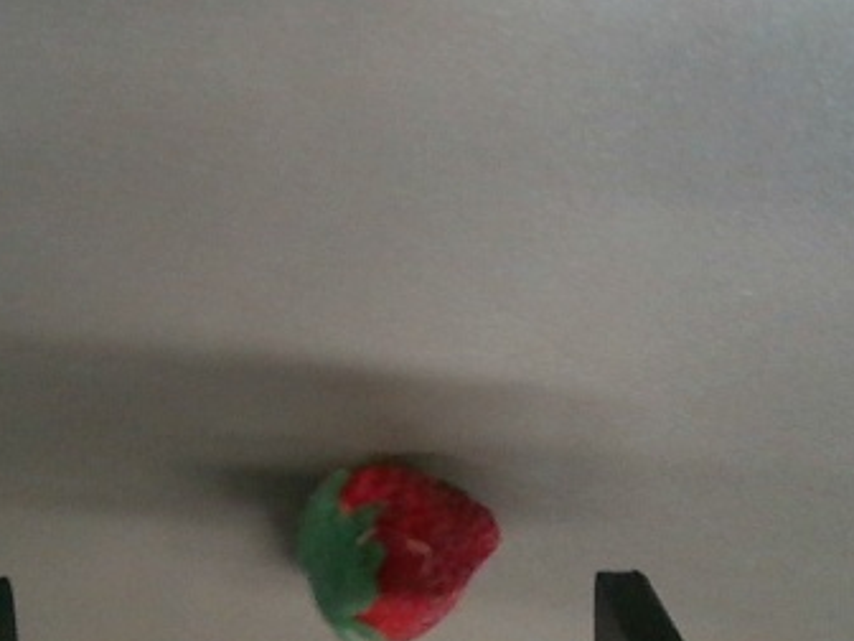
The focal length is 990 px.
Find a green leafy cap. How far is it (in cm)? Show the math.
Location: (339, 560)
Edge pixels: (343, 471), (343, 637)
Span in the image = 637 - 471 = 166 px
True span: about 2.9 cm
Depth = focal length * true span / span in the image = 990 * 2.9 / 166 = 17.3 cm
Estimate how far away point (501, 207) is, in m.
0.17
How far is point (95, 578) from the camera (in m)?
0.20
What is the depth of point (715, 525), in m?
0.20
